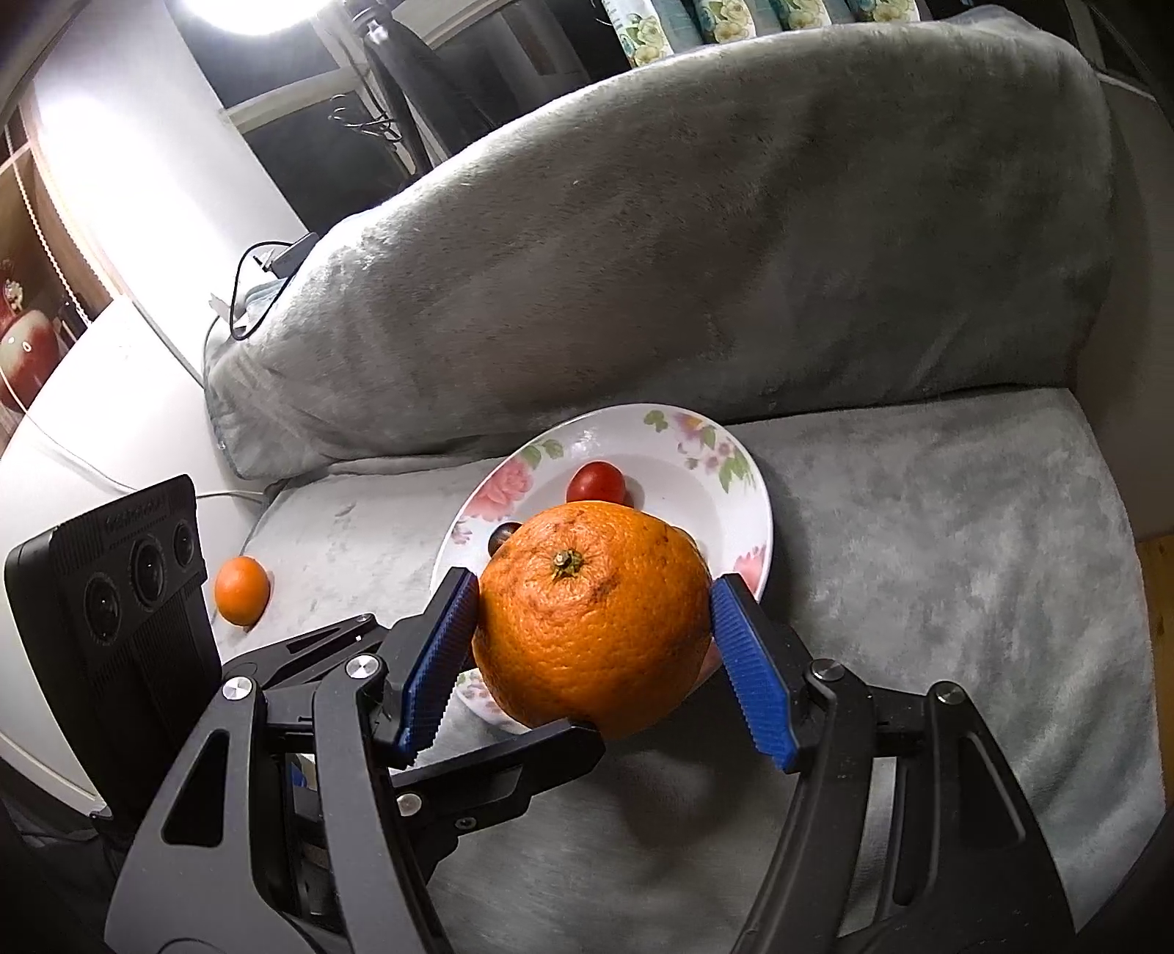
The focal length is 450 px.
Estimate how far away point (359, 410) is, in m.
0.333
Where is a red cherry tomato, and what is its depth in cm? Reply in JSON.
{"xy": [596, 481], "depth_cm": 23.0}
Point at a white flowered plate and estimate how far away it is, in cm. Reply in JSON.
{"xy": [690, 475], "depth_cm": 21.9}
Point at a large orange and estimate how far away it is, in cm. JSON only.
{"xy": [593, 627], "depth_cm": 10.2}
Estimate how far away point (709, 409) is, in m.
0.250
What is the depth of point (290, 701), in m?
0.065
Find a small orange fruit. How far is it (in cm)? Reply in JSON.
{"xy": [242, 581], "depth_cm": 35.0}
